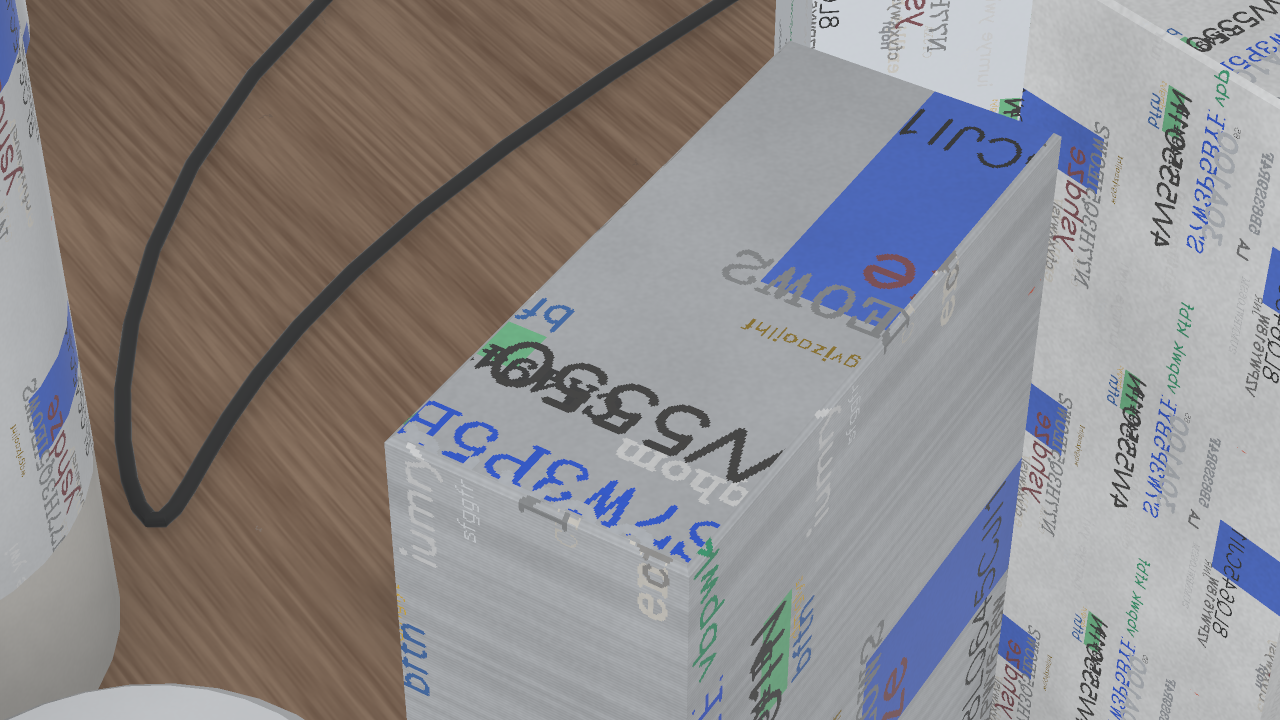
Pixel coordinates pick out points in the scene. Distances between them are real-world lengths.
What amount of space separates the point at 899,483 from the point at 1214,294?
0.071 metres

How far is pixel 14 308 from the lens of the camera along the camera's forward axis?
1.464 feet

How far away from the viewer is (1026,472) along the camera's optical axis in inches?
17.66

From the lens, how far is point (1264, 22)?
38.2cm

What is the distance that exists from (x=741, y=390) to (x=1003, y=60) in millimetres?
221

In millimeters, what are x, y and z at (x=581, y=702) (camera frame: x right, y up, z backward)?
(-7, -39, -322)

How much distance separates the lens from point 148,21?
668mm

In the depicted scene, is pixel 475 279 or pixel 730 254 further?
pixel 475 279

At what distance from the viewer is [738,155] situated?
35.1 centimetres

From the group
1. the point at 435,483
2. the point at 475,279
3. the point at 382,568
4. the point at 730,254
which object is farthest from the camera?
the point at 475,279

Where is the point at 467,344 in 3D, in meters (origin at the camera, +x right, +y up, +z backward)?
(-0.036, 0.003, -0.581)

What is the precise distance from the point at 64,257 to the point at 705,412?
0.316 meters

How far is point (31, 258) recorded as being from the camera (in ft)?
1.473

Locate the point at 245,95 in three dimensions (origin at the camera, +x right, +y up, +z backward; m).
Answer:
(-0.090, 0.060, -0.642)

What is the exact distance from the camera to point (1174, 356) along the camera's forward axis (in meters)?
0.407

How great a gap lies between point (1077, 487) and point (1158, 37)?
86 mm

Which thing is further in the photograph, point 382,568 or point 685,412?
point 382,568

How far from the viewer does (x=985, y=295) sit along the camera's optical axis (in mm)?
352

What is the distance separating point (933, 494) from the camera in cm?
36.3

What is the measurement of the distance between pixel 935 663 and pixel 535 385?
3.85 inches

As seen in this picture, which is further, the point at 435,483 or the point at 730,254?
the point at 730,254

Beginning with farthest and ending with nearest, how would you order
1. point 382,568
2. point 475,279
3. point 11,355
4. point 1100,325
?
point 475,279 > point 382,568 > point 11,355 > point 1100,325

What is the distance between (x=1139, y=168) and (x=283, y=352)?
0.231 meters
